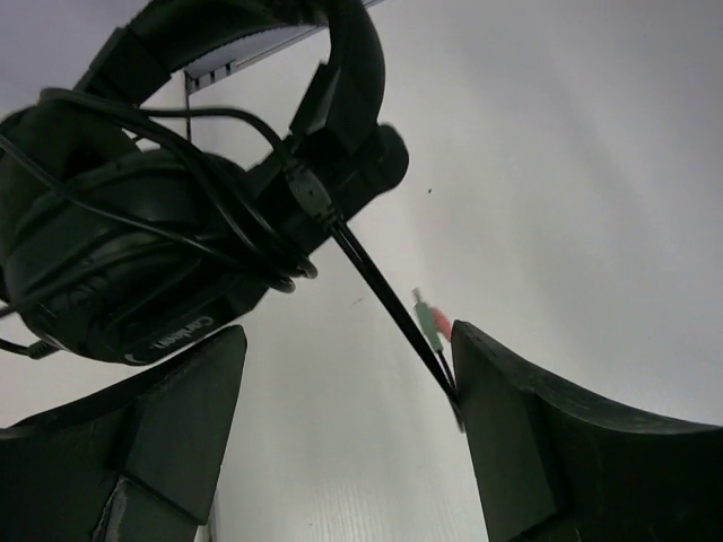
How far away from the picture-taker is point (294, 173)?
128 millimetres

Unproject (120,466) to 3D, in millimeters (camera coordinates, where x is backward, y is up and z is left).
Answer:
(-74, -32, 41)

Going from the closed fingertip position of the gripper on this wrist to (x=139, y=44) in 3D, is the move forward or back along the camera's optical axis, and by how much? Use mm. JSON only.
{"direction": "forward", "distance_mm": 68}

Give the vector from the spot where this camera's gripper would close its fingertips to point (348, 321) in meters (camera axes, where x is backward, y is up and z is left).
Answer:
(-0.313, -0.029, 0.011)

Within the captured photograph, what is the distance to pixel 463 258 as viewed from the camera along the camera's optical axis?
1.462ft

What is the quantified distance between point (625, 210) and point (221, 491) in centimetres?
47.1

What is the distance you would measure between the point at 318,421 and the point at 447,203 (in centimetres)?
25.9

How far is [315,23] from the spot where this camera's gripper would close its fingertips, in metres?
0.14

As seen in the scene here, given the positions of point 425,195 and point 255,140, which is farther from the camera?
point 255,140

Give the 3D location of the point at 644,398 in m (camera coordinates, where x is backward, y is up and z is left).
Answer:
(-0.350, -0.098, -0.223)

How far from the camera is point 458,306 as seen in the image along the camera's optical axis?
16.91 inches

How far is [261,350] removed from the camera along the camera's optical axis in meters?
0.48

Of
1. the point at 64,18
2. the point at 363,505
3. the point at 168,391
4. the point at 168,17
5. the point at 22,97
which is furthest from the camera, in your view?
the point at 22,97

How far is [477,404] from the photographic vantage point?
118 millimetres

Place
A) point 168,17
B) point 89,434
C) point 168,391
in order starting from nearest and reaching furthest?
1. point 89,434
2. point 168,391
3. point 168,17

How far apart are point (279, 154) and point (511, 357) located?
0.09 metres

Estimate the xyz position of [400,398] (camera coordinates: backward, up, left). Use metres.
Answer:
(-0.415, -0.115, -0.034)

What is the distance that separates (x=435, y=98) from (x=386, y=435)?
38.5 cm

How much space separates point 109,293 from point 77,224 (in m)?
0.02

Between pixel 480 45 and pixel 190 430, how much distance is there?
570mm

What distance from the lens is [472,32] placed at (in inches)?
21.79

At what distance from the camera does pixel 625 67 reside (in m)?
0.47

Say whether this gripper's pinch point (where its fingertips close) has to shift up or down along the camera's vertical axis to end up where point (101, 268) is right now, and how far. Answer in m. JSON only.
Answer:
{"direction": "up", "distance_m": 0.021}

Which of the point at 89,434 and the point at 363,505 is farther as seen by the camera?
the point at 363,505

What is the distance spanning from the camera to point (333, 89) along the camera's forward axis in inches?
5.29

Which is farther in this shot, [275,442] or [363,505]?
[275,442]

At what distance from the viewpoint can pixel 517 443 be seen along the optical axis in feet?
0.28
